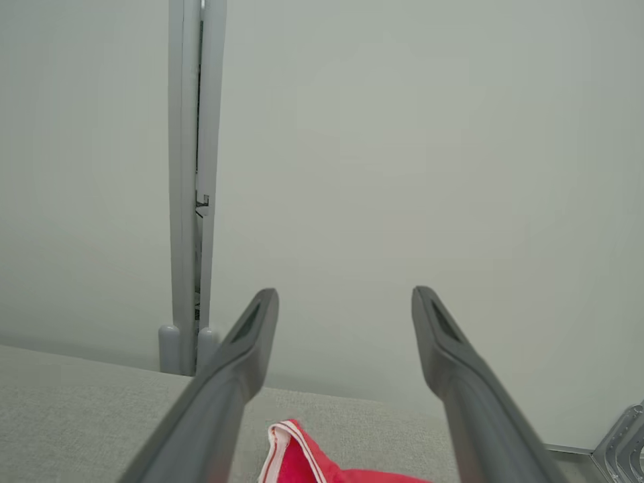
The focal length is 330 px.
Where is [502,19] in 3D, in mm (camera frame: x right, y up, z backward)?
(251, 309, -439)

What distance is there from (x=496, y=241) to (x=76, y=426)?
0.61 m

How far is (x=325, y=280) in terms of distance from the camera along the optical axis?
608 millimetres

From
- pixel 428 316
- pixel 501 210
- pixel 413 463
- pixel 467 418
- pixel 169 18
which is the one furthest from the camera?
pixel 501 210

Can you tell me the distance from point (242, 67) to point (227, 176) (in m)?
0.16

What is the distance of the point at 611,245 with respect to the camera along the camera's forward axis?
0.56 meters

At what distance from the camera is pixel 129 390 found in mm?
355

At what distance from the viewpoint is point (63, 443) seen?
28.2cm

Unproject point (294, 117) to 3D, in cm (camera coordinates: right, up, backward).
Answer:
(-4.1, 18.7, -50.4)

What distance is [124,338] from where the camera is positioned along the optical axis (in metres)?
0.65

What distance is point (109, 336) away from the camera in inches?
25.49

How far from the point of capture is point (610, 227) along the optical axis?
54.7cm

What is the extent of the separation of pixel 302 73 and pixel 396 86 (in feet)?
0.46

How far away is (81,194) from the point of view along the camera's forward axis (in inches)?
21.26

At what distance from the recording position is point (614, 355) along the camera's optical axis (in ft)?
2.15

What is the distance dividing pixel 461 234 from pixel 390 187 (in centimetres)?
15.3

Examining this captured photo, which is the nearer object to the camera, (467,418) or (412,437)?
(467,418)

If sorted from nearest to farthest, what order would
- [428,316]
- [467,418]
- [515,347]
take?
1. [467,418]
2. [428,316]
3. [515,347]

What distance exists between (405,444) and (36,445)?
347 mm

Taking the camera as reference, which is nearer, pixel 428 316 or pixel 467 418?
pixel 467 418

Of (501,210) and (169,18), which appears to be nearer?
(169,18)

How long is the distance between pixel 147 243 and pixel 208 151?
0.640 ft

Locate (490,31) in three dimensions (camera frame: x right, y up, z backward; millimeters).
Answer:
(236, 296, -447)
